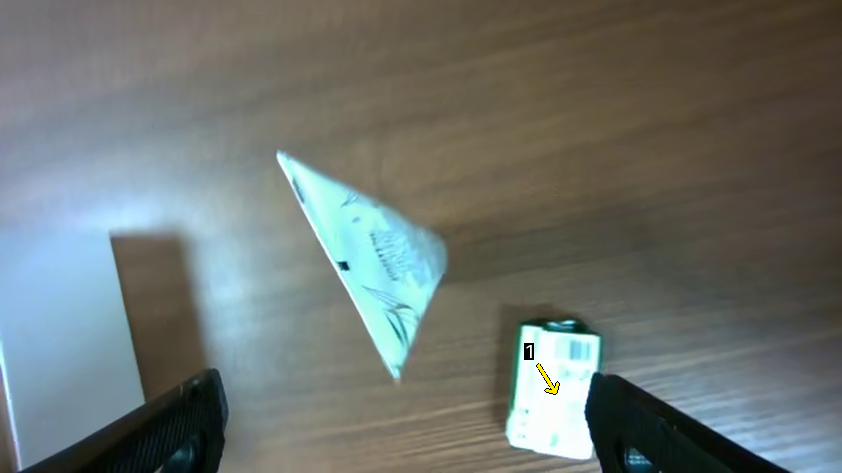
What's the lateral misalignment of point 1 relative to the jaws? right 9.5 cm
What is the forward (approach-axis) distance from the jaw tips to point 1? roughly 15.1 cm
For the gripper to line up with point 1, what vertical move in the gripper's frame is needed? down 14.9 cm
